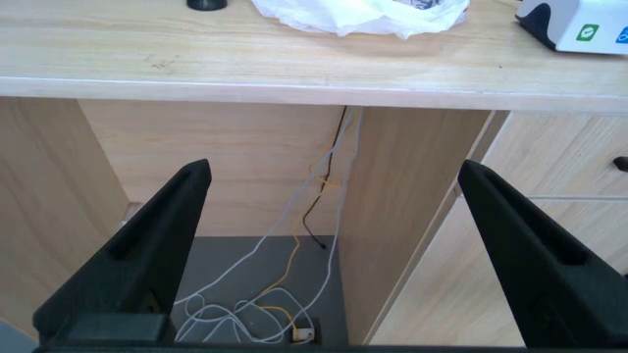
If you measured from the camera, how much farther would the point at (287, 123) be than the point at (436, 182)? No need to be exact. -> 41 centimeters
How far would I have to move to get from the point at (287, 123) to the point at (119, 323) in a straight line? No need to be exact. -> 85 centimeters
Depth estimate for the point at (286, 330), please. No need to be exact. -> 108 centimeters
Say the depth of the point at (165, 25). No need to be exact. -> 38 centimeters
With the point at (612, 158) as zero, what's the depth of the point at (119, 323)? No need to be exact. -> -35 centimeters
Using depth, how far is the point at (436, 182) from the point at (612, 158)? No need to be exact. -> 22 centimeters
